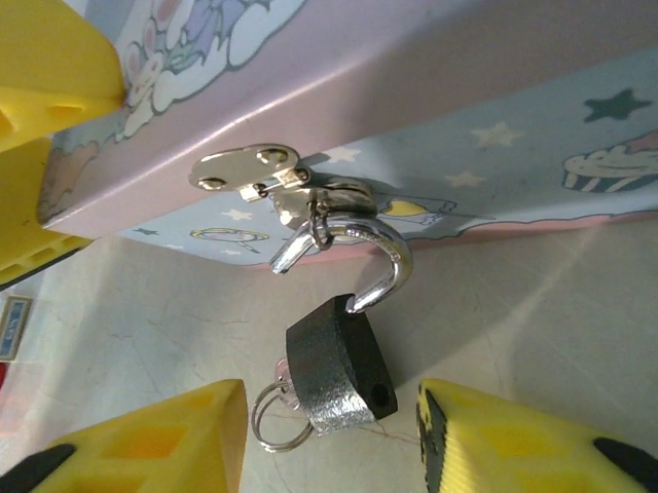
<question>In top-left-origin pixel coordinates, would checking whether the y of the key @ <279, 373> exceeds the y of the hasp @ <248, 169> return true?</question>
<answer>Yes</answer>
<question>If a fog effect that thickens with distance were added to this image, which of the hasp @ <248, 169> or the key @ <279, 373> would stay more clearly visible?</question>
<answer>The hasp</answer>
